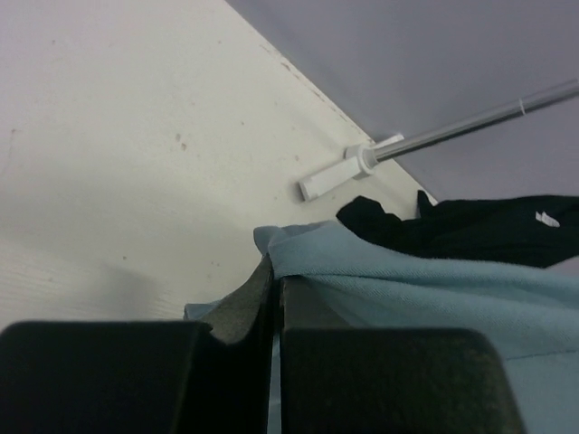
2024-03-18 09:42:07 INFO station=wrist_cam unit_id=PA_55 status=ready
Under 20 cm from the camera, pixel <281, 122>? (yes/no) no
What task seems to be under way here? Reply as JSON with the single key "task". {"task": "handling a piece of fabric with a gripper"}
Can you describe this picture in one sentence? A dark gripper reaches towards light blue fabric, with some black fabric, a metal rod with a white end fitting and a pale flat surface beyond it.
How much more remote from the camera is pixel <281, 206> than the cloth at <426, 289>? Looks like 32.5 cm.
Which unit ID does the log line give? The log line gives the unit ID as PA_55.
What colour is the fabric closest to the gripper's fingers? Light blue
